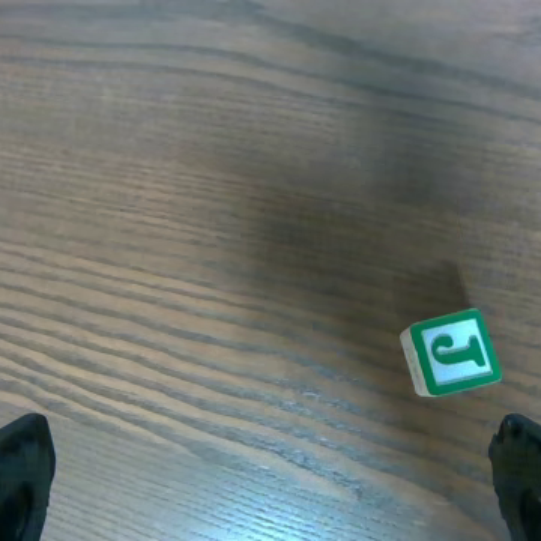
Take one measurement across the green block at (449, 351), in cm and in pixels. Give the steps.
True size ≈ 3.0 cm
Opposite edges: (440, 318), (460, 392)
Apparent size = √((460 - 440)² + (392 - 318)²) = 77 px
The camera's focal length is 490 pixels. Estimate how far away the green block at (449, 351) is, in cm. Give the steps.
Distance from the camera = focal length × true size / apparent size = 490 × 3.0 / 77 = 19.1 cm
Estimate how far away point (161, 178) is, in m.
0.264
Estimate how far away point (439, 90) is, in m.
0.254
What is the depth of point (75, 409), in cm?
24.1
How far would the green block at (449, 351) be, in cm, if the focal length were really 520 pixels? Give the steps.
Distance from the camera = focal length × true size / apparent size = 520 × 3.0 / 77 = 20.3 cm
